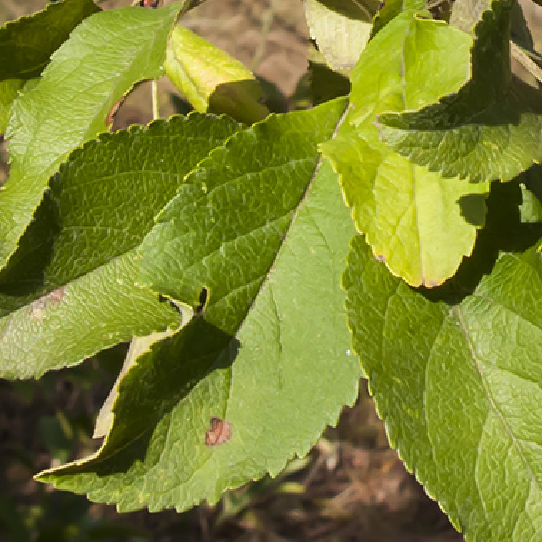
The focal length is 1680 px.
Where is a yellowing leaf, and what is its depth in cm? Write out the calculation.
Location: (212, 77)
Edge pixels: (168, 40), (262, 119)
Apparent size = √((262 − 168)² + (119 − 40)²) = 123 px
Actual size ≈ 2.8 cm
Depth = focal length × actual size ÷ apparent size = 1680 × 2.8 ÷ 123 = 38.2 cm
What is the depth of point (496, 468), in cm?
33.3
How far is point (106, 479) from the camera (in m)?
0.325
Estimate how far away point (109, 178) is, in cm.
34.1
